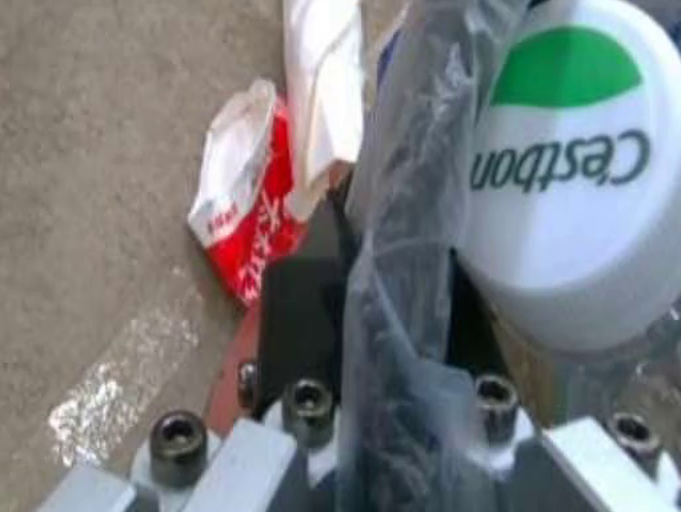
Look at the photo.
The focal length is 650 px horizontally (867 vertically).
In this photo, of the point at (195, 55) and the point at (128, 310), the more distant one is the point at (195, 55).
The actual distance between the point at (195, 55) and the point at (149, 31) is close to 40 millimetres.
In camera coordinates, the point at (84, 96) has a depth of 485 millimetres.
